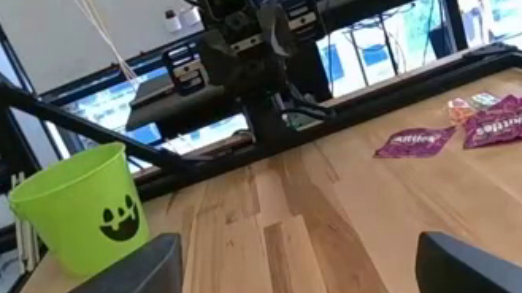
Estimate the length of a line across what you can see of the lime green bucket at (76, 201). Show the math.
Actual size ≈ 12.0 cm
Edge pixels: (39, 237), (136, 188)
Apparent size = √((136 - 39)² + (237 - 188)²) = 109 px
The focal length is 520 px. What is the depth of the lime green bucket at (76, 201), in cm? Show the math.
Distance = focal length · actual size / apparent size = 520 · 12.0 / 109 = 57.2 cm
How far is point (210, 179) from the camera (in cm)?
76.4
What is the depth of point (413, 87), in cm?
77.5
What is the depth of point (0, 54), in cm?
319.7
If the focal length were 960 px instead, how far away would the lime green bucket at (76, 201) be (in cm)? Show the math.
Distance = focal length · actual size / apparent size = 960 · 12.0 / 109 = 105.7 cm
